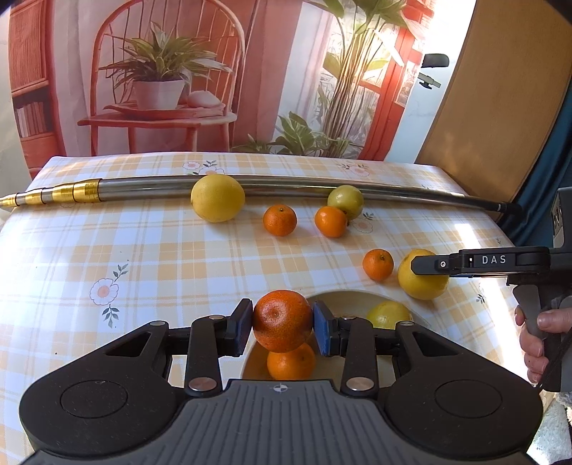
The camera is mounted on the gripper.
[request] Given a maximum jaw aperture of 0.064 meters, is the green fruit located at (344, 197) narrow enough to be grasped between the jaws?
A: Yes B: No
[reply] A
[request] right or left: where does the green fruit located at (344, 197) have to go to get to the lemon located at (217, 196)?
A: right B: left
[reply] B
